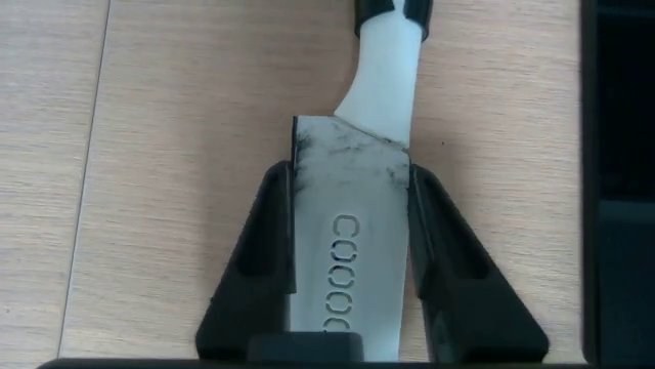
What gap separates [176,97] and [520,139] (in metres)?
0.124

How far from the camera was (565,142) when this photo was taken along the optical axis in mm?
120

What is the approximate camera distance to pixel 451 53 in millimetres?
122

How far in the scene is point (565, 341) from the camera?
118 millimetres

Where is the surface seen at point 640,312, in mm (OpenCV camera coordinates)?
(107, 43, 113)

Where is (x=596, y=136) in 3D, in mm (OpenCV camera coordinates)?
(97, -17, 119)

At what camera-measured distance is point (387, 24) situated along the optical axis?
114 millimetres

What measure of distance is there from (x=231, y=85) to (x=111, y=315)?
0.093m

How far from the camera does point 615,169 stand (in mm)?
117

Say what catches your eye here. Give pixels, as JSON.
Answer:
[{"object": "blade", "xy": [353, 256]}]

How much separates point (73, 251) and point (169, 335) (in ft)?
0.153

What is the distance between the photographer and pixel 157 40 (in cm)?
11.9

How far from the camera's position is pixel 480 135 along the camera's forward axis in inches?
4.73

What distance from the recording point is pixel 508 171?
0.391 feet

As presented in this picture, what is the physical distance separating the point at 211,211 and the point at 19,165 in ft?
0.237
